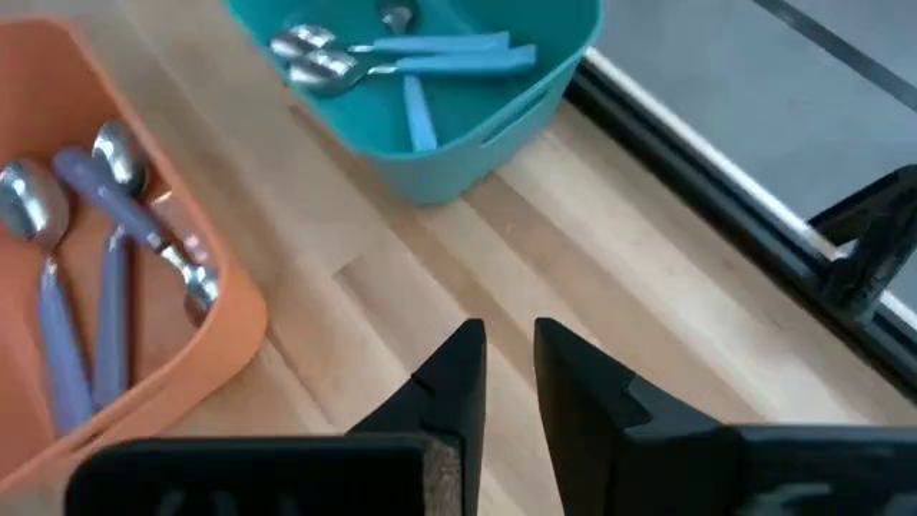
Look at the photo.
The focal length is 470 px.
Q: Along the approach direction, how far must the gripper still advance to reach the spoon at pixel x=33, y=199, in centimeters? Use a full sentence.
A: Along the gripper's pointing direction, the spoon at pixel x=33, y=199 lies ahead of the fingertips by 15.7 cm.
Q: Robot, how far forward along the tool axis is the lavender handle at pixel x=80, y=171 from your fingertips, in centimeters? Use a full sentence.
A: The gripper's remaining advance to be level with the lavender handle at pixel x=80, y=171 is 17.0 cm.
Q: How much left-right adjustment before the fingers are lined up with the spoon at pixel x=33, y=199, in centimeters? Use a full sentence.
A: To be in line with the spoon at pixel x=33, y=199, the fingertips should slide 25.4 cm to the left.
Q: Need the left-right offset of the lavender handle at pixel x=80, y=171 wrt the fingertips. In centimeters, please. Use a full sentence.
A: For the fingers to line up with the lavender handle at pixel x=80, y=171, the hand should shift 23.4 cm to the left.
